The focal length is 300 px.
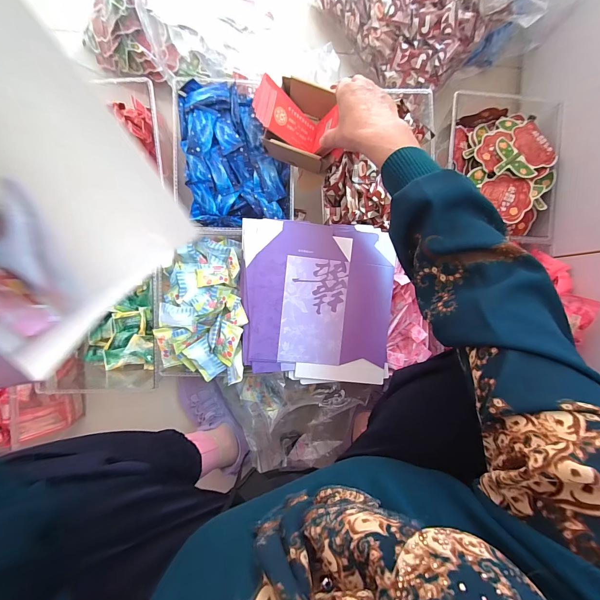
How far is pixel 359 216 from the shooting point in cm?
48.6

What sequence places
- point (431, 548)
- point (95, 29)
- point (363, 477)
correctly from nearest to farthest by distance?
point (431, 548) < point (363, 477) < point (95, 29)

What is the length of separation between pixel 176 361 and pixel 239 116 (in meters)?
0.388

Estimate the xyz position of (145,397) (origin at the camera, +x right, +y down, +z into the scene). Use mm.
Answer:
(-345, 219, 699)

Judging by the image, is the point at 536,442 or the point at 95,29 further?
the point at 95,29

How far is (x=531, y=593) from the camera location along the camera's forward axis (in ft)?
0.380

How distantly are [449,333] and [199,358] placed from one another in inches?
14.64

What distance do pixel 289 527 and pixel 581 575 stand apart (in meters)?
0.151

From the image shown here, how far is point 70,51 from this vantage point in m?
0.508

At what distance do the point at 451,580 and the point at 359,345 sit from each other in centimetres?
36.5

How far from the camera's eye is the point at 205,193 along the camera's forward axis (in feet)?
1.624

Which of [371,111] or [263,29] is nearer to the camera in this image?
[371,111]

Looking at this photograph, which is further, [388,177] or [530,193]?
[530,193]

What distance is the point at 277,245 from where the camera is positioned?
17.95 inches

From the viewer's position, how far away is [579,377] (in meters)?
0.172

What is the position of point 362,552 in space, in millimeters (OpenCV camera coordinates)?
(34, 135, 158)

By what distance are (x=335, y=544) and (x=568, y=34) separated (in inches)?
24.73

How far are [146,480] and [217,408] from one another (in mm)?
232

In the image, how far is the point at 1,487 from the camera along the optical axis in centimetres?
22.0

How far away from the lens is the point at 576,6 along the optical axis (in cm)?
36.5

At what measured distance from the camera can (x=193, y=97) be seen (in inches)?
17.58

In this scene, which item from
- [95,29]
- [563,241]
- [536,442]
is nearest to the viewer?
[536,442]

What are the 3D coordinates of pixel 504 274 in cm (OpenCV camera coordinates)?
(16.4, -2.0, 23.0)
